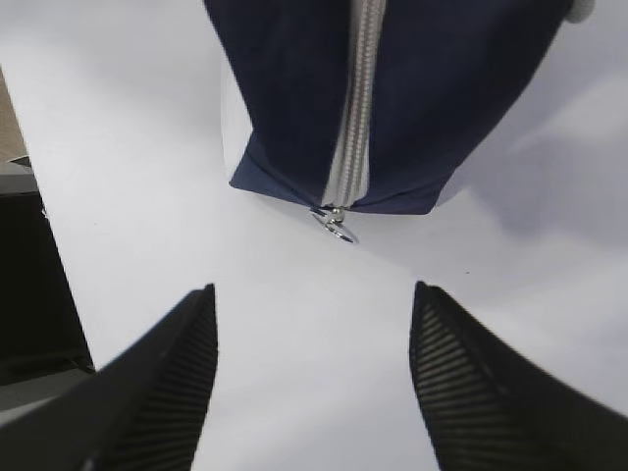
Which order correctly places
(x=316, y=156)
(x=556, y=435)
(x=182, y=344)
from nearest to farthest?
(x=556, y=435) → (x=182, y=344) → (x=316, y=156)

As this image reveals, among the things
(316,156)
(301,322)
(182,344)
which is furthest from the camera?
(301,322)

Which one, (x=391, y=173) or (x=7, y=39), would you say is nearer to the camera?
(x=391, y=173)

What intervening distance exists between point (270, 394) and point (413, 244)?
0.137 metres

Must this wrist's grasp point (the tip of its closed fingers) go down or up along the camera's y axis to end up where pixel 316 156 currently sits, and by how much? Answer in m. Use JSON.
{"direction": "up", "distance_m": 0.048}

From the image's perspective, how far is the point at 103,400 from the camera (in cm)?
7.2

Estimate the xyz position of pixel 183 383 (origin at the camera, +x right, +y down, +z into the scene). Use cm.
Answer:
(-2.6, 3.2, 9.5)

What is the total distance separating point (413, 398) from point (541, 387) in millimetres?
257

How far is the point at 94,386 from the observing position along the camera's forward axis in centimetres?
7.6

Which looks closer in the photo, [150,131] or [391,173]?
[391,173]

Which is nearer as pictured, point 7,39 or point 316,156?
point 316,156

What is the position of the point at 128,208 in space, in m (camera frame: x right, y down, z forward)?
(-0.127, -0.006, 0.325)

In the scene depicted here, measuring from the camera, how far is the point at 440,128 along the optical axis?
164 millimetres

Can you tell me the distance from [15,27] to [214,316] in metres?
0.322

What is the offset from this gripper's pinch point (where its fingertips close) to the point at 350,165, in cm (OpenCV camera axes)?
(1.4, -4.5, 5.7)

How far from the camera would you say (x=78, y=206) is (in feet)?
1.064

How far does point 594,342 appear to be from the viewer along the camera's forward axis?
1.054 ft

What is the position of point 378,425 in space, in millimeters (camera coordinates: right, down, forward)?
(40, 134, 312)

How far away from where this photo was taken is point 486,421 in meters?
0.076

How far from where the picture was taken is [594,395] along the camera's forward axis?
0.318m

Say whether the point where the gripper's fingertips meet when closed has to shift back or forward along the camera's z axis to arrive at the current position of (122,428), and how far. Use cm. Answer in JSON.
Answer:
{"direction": "back", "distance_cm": 5.6}

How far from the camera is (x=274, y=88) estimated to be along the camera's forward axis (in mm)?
165

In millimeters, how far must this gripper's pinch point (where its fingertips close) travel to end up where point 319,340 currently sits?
204

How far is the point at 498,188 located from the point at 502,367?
0.889 feet

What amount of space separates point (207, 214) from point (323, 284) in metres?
0.091

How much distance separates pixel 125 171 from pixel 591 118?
12.71 inches

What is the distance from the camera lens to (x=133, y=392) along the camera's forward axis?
0.242 ft
